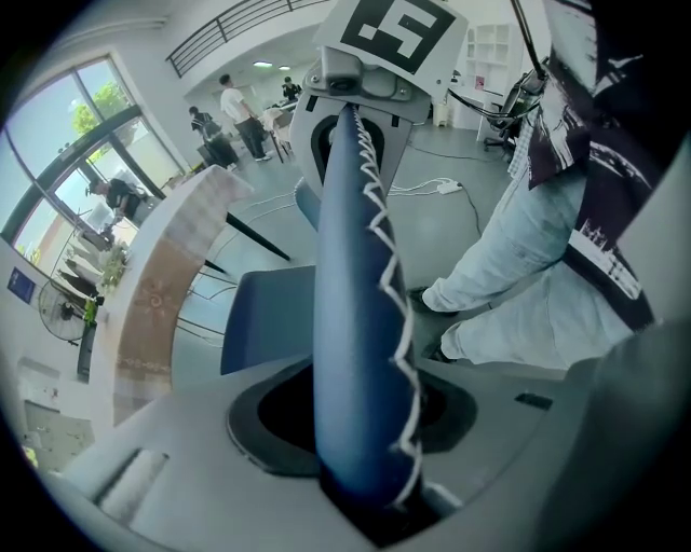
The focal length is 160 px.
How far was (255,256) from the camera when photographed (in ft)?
4.225

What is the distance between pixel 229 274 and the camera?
1.259 m

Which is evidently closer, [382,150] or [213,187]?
[382,150]

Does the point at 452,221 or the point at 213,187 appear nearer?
the point at 213,187

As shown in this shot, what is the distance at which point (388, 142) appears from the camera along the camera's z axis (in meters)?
0.124

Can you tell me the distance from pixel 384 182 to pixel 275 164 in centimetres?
297.4

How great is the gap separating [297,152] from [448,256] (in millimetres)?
1068

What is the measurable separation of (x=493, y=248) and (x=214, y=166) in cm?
99.8

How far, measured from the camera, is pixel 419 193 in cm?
126.6

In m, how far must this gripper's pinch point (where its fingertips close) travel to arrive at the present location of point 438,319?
0.827

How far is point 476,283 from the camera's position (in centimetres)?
44.0

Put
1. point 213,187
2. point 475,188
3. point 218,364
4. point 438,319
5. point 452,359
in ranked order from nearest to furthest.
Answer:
point 213,187
point 452,359
point 438,319
point 218,364
point 475,188

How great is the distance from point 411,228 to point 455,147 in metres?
1.828

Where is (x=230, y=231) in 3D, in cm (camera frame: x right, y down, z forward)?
(-132.4, -49.0, 157.9)

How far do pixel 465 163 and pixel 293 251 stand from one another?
83.14 inches

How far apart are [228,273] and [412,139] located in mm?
2900

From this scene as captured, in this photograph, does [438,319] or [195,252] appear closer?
[195,252]

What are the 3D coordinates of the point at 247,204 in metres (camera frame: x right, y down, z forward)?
(-1.264, -0.891, 1.780)

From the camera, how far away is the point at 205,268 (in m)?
1.362

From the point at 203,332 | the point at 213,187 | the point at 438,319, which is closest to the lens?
the point at 213,187

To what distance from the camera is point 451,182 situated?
1.237m

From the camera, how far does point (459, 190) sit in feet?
3.969

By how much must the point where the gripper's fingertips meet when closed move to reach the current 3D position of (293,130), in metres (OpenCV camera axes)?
(-0.057, -0.183, 0.005)

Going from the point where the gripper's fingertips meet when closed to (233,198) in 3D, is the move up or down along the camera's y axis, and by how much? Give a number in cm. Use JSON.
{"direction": "up", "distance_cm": 39.5}

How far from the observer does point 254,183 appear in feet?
6.775

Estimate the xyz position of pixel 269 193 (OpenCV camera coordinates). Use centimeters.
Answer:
(-96.1, -99.6, 176.7)

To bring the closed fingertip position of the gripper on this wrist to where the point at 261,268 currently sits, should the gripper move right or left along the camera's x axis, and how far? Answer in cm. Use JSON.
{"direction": "left", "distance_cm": 68.7}
